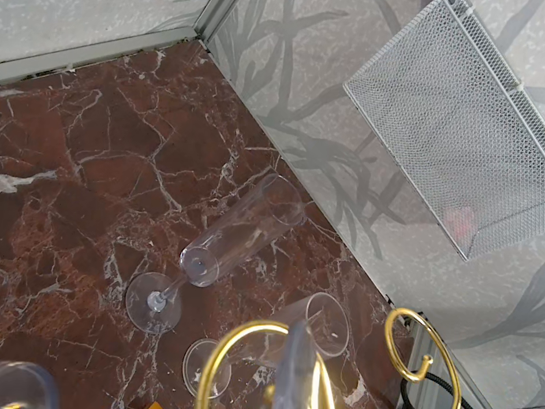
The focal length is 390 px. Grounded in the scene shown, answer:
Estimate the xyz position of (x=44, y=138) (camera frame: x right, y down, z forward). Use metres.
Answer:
(-0.271, -0.073, 0.476)

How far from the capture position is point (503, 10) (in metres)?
0.570

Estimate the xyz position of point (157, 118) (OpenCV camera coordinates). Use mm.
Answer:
(-174, -121, 602)

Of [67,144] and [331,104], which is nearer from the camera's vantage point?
[67,144]

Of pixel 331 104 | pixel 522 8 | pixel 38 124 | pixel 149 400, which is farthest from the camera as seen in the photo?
pixel 331 104

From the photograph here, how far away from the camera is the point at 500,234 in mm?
608

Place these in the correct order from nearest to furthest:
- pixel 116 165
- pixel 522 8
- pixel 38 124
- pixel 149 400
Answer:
pixel 149 400, pixel 38 124, pixel 116 165, pixel 522 8

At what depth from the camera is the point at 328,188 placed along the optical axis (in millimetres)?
836

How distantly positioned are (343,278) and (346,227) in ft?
0.519

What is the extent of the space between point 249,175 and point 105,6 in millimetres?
311

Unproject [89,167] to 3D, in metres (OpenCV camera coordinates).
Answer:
(-0.228, -0.043, 0.496)

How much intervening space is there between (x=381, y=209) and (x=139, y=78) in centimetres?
50.5

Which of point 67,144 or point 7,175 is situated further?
point 67,144

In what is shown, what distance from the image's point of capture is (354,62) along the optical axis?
70.4cm

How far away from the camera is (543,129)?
0.569 m

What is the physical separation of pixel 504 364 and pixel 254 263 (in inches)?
24.01

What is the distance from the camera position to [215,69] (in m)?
0.747

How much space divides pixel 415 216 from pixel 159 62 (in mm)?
541

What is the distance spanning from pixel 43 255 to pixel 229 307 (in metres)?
0.235

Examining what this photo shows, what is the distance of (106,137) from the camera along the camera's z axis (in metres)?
0.532

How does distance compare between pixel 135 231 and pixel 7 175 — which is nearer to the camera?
pixel 7 175

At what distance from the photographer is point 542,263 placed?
0.684 metres

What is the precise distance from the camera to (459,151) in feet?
2.021
